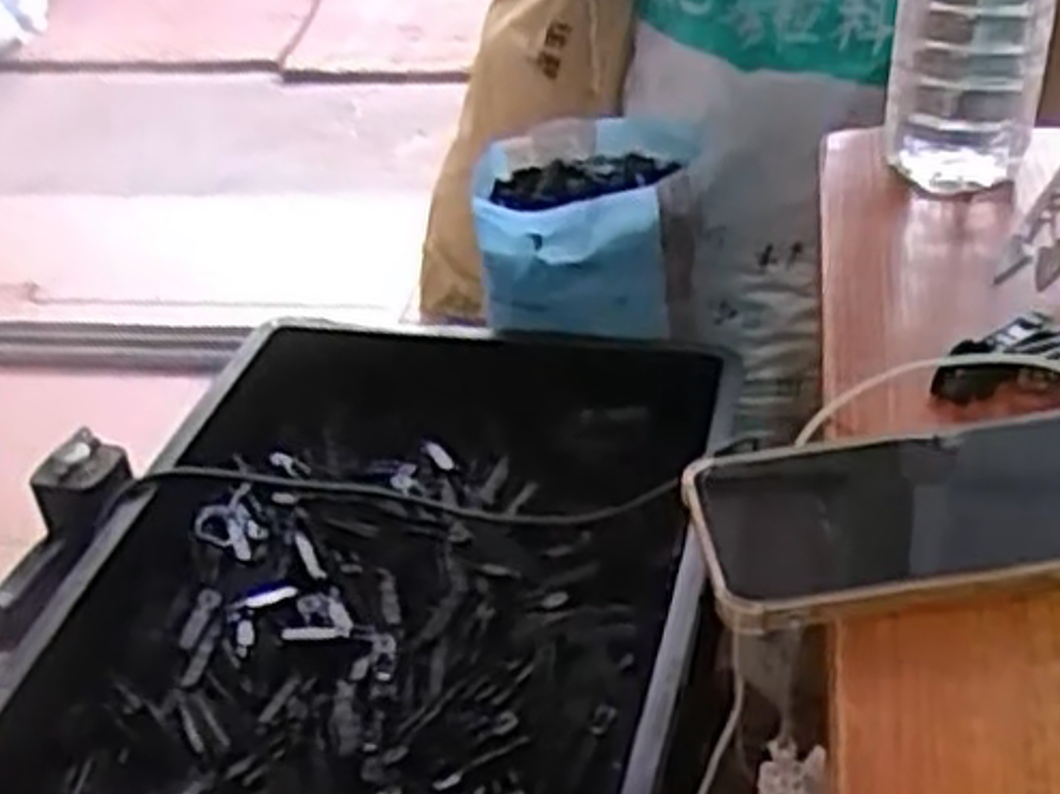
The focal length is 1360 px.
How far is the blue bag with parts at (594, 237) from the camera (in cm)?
114.5
